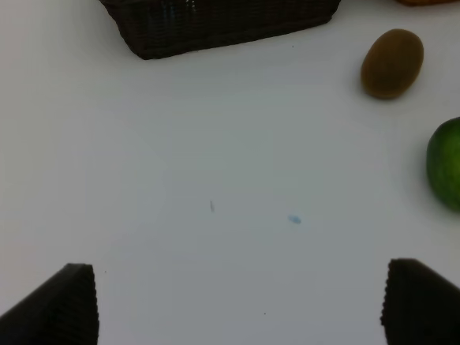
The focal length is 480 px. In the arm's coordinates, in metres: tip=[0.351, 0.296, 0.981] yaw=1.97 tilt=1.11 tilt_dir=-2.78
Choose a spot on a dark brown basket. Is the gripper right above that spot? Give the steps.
Dark brown basket: at (222, 15)
Spot straight below the gripper: below the image
Gap right in the image ≈ 0.006 m
Gap up in the image ≈ 0.372 m
Image right, in the arm's axes = (cos(yaw), sin(yaw)) = (cos(1.97), sin(1.97)) = (-0.389, 0.921)
Image up, in the arm's axes = (-sin(yaw), cos(yaw)) = (-0.921, -0.389)
Move = gap right * image right + gap up * image up = 0.006 * (-0.389, 0.921) + 0.372 * (-0.921, -0.389) = (-0.345, -0.139) m
New position = tip + move = (0.351, 0.296) + (-0.345, -0.139) = (0.006, 0.157) m
Length of the move = sqrt((-0.345)^2 + (-0.139)^2) = 0.372 m
Lined up (within 0.02 m)? 0.372 >= 0.02, so no
